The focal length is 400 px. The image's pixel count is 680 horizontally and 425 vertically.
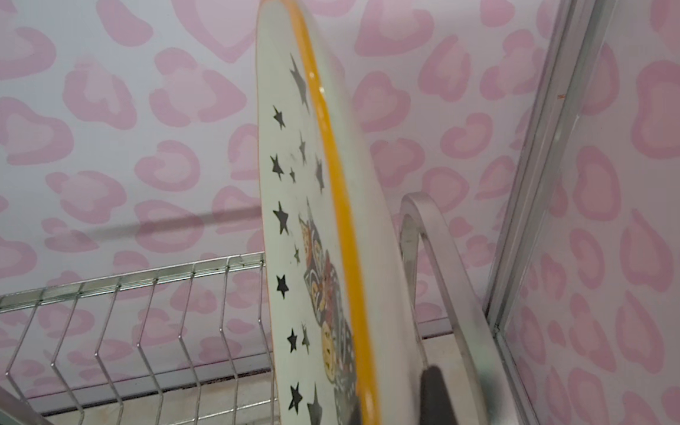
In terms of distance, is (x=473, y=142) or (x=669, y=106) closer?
(x=669, y=106)

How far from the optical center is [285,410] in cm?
18.5

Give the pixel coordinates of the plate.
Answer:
(320, 240)

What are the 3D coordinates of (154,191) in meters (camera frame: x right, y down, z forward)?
(-0.179, -0.022, 0.425)

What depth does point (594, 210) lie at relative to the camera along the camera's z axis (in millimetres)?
362

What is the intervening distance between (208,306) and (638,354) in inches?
19.05

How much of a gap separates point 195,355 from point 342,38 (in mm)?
478

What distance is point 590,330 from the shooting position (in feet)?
1.33

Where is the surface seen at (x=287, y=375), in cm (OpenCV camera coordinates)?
(-2.1, 6.4, 18.3)

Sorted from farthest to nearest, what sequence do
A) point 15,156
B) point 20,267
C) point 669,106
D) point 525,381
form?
1. point 525,381
2. point 20,267
3. point 15,156
4. point 669,106

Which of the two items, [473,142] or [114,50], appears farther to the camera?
[473,142]

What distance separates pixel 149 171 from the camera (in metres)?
0.41

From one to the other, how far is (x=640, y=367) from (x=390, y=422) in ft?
1.30

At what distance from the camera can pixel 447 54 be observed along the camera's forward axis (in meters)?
0.34

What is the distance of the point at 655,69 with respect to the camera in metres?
0.26

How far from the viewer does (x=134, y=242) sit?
1.537ft

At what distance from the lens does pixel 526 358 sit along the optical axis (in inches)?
22.20

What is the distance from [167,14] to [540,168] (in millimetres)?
373
